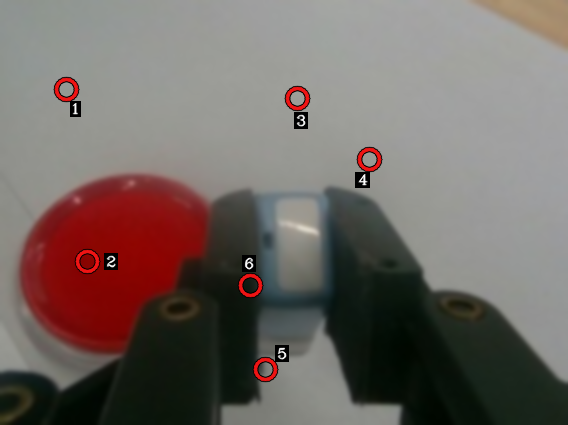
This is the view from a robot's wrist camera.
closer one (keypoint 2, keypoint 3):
keypoint 2
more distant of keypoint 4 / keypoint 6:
keypoint 4
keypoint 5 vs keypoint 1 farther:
keypoint 1
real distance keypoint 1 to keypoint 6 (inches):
8.6
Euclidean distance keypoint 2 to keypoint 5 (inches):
3.0
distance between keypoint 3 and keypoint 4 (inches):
2.1
